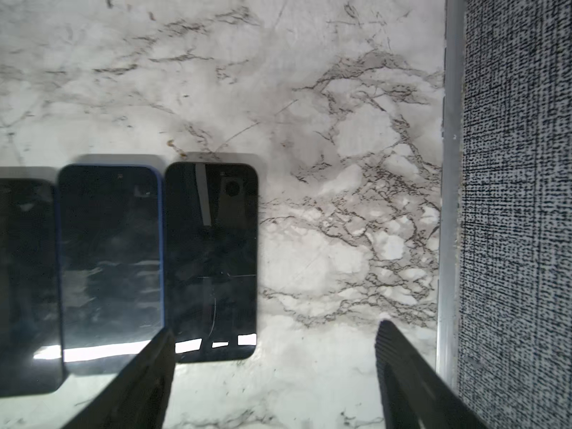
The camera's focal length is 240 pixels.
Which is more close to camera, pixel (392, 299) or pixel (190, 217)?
pixel (190, 217)

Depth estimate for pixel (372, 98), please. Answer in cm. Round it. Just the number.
21

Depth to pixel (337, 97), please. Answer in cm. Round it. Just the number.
20

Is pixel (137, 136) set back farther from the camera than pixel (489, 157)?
No

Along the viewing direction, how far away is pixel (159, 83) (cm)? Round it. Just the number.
17

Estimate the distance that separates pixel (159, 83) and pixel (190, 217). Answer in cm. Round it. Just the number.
10

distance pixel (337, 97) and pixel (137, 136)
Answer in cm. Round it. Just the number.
16

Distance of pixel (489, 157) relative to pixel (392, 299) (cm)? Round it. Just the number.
17

